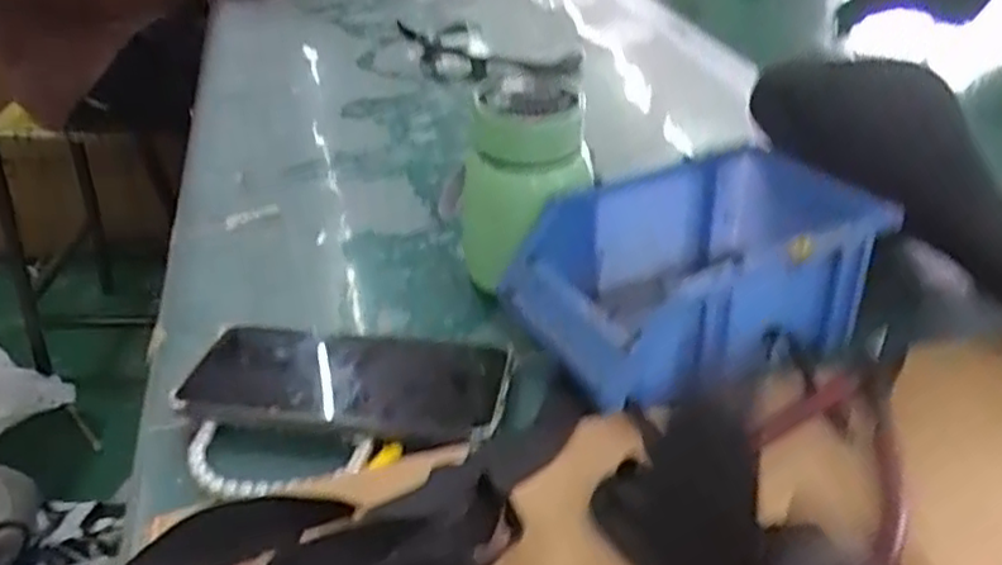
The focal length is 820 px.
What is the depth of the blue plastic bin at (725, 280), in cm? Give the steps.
Edge pixels: (520, 322), (902, 211)
Real size ≈ 21.6 cm
Size in pixels = √((902 - 520)² + (322 - 211)²) = 398 px
Depth = focal length × real size / size in pixels = 820 × 21.6 / 398 = 44.5 cm
